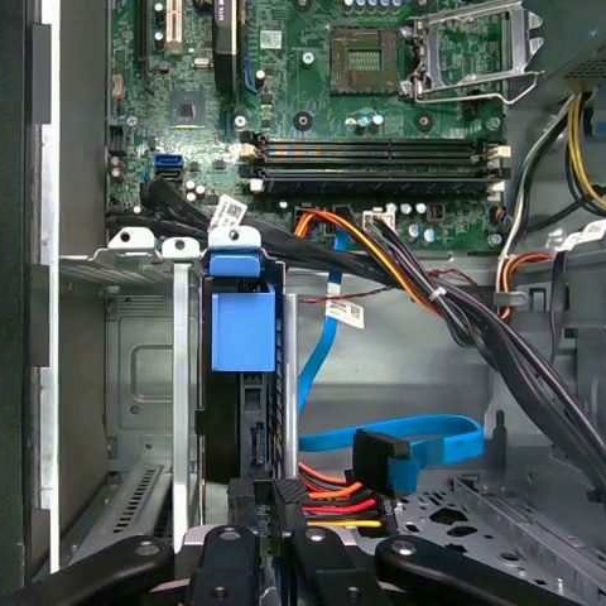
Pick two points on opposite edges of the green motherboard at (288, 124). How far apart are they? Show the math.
Actual span: about 24.5 cm
Opposite edges: (109, 123), (503, 127)
Span in the image = sqrt((503 - 109)^2 + (127 - 123)^2) = 394 px
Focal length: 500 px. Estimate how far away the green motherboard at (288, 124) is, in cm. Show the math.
Depth = focal length * actual span / span in the image = 500 * 24.5 / 394 = 31.1 cm
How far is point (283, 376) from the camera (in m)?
0.18
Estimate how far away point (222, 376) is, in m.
0.17
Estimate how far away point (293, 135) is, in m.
0.31
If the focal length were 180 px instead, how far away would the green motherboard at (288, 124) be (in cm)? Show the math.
Depth = focal length * actual span / span in the image = 180 * 24.5 / 394 = 11.2 cm
